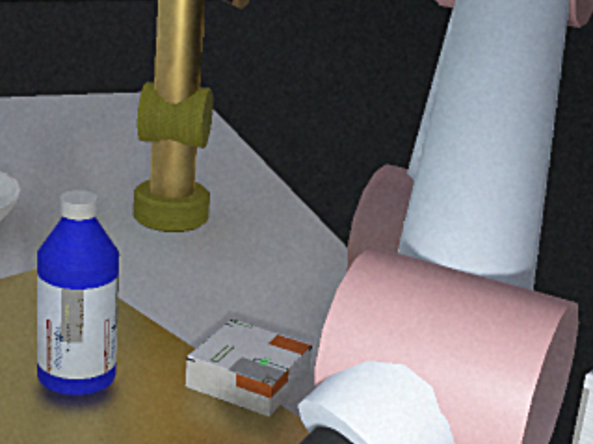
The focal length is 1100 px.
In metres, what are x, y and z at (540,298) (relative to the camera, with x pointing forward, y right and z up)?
(0.542, 0.114, -0.036)

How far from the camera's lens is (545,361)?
517 mm

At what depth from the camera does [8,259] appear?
1.113 m

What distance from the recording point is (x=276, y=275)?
3.727 feet

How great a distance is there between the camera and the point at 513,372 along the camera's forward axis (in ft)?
1.684

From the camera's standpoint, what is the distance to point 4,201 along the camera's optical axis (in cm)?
119.1

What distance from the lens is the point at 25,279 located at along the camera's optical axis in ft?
3.523

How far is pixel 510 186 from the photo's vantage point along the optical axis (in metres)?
0.607

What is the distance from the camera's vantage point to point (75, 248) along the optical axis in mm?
855

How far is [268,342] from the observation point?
0.946 metres
